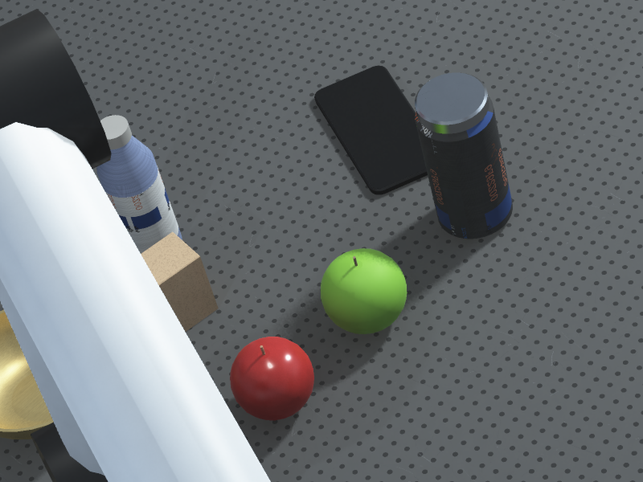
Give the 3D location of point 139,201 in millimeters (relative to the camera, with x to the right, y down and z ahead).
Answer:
(-163, -36, 2106)

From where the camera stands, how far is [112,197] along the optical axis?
6.913ft

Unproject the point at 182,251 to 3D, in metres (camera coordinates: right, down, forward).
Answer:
(-0.122, 0.009, 2.071)

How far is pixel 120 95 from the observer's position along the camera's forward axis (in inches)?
91.85

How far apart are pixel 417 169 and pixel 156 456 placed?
2.876ft

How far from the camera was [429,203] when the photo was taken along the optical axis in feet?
7.063

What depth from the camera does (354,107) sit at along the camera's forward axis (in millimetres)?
2245

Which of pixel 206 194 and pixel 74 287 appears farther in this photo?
pixel 206 194

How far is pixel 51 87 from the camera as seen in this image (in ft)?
4.786

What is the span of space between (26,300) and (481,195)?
731 mm

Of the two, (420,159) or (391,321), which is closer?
(391,321)

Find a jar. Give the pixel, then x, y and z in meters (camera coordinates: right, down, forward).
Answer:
(463, 155), at (0.122, -0.074, 2.027)

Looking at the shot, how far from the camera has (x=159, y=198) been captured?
2.121 meters

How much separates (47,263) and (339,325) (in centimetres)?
66.3

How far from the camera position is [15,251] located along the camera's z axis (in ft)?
4.660

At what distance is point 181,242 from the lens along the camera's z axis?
6.820ft

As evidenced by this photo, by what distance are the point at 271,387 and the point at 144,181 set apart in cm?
24.5

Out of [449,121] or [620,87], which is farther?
[620,87]
